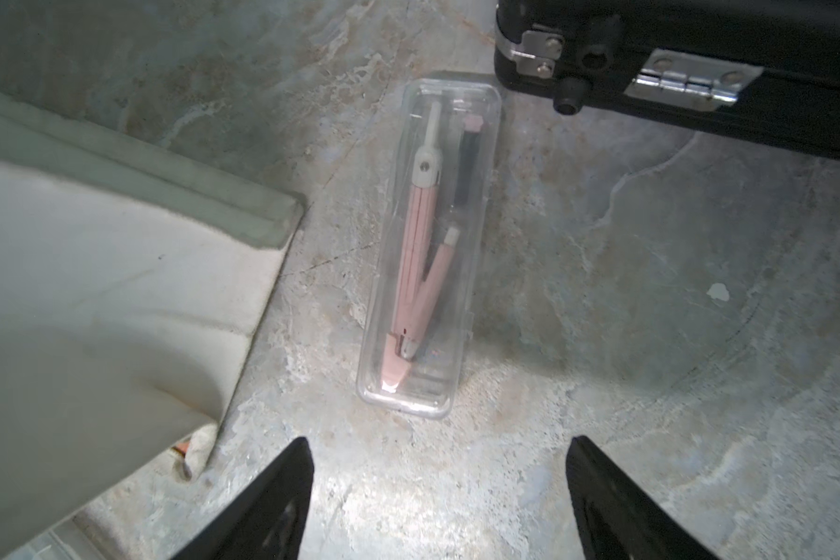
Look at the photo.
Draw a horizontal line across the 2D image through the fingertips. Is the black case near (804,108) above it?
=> Yes
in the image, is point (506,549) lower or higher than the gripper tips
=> Lower
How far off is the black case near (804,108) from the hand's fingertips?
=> Around 16.4 centimeters
